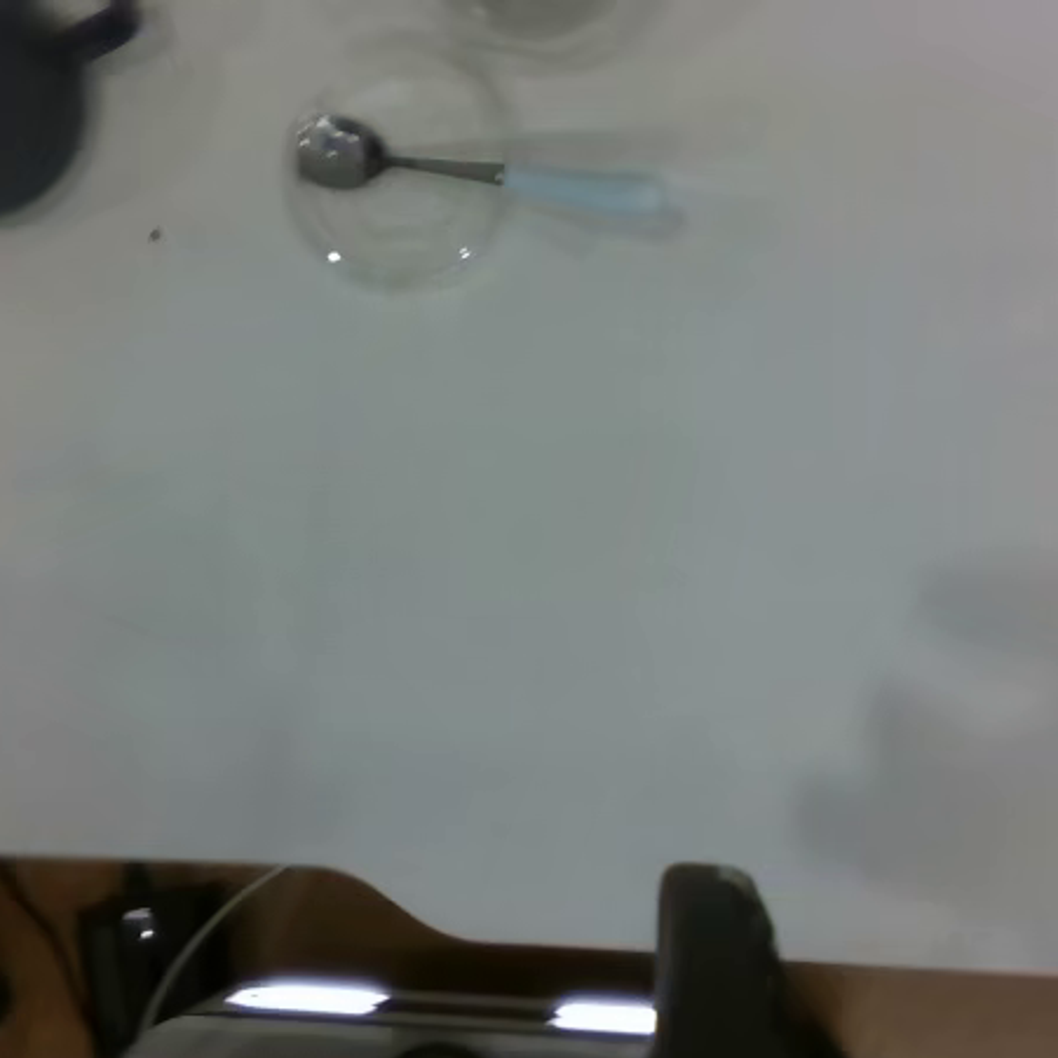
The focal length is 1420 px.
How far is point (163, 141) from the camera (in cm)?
54.2
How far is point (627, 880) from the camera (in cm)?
49.9
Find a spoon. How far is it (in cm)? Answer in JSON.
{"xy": [343, 153], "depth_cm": 52.4}
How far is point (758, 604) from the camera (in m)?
0.490
